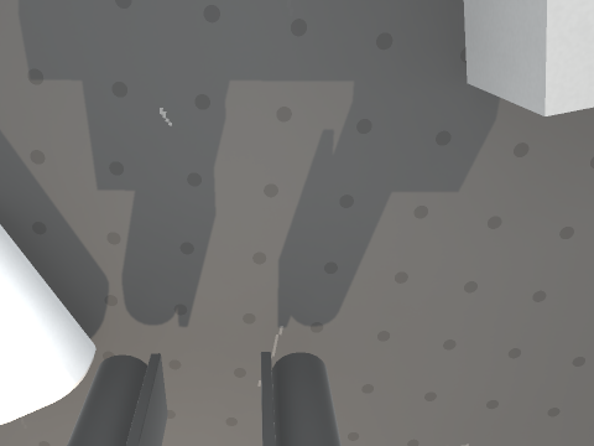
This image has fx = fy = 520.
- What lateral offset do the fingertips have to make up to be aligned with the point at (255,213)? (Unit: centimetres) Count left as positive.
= -0.9
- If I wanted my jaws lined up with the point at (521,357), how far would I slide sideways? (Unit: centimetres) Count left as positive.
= -7.4
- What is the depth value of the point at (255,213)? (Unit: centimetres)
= 11.0
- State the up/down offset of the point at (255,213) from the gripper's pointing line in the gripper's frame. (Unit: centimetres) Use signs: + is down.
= -3.4
